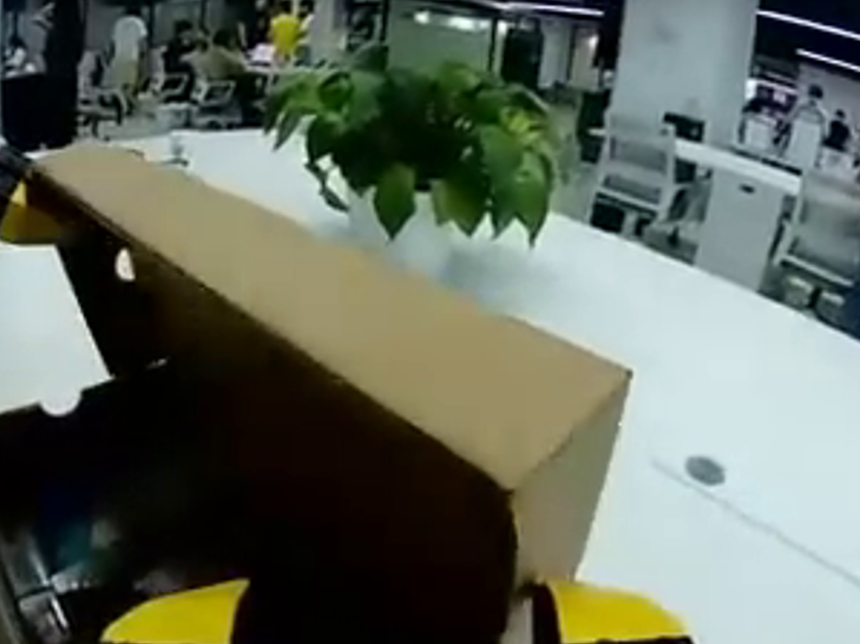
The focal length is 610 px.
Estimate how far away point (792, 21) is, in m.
4.373
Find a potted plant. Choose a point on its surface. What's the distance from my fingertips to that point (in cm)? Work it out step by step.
Where the fingertips would meet: pixel (440, 570), depth ≈ 12.8 cm
Potted plant: pixel (441, 148), depth ≈ 65.7 cm
Forward = object depth - fingertip depth = 65.7 - 12.8 = 52.9 cm
Right of the fingertips ≈ 4.6 cm
Down from the fingertips ≈ -25.1 cm
Distance = sqrt(forward^2 + right^2 + down^2) = sqrt(52.9^2 + 4.6^2 + (-25.1)^2) = 58.7 cm
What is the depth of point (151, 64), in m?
5.451
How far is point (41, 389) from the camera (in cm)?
48.3
